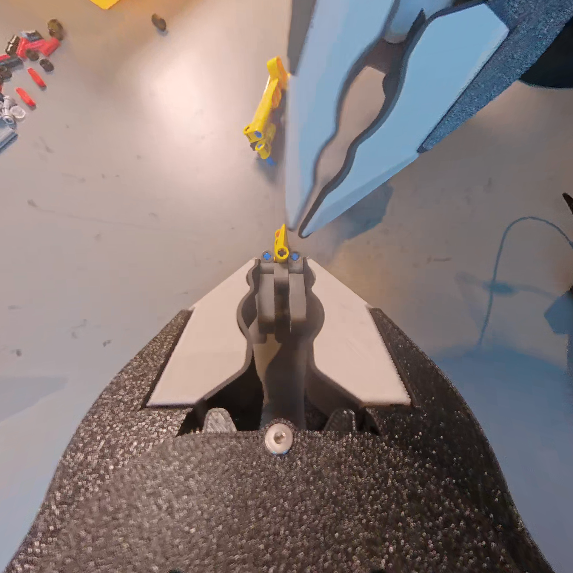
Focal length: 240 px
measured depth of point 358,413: 0.064 metres.
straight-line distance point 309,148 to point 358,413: 0.105 metres.
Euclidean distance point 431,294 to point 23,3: 0.395 metres.
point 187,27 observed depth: 0.197 metres.
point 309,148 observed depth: 0.107 metres.
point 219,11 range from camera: 0.201 metres.
